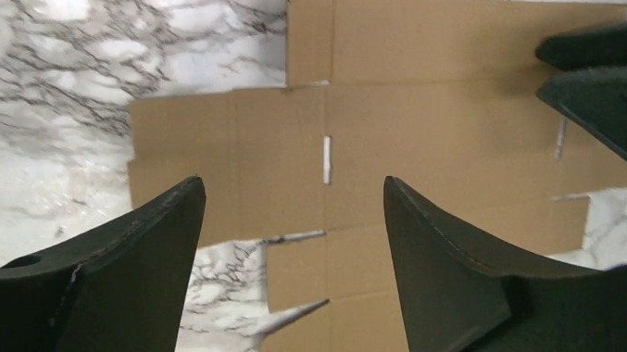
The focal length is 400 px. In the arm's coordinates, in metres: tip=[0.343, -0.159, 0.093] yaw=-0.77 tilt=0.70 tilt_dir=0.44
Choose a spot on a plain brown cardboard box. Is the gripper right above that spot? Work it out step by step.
Plain brown cardboard box: pixel (427, 110)
Spot straight below the gripper: (256, 137)
Gap right in the picture ≈ 0.106 m
Gap up in the picture ≈ 0.010 m
Picture right, in the arm's axes = (cos(yaw), sin(yaw)) = (cos(-0.77), sin(-0.77)) = (0.718, -0.696)
Picture up, in the arm's axes = (-sin(yaw), cos(yaw)) = (0.696, 0.718)
Move = gap right * picture right + gap up * picture up = 0.106 * (0.718, -0.696) + 0.010 * (0.696, 0.718) = (0.083, -0.067) m
Goal = tip + move = (0.343, -0.159) + (0.083, -0.067) = (0.426, -0.226) m
Distance to move = sqrt(0.083^2 + (-0.067)^2) = 0.107 m
Lined up (within 0.02 m)? 0.107 >= 0.02, so no
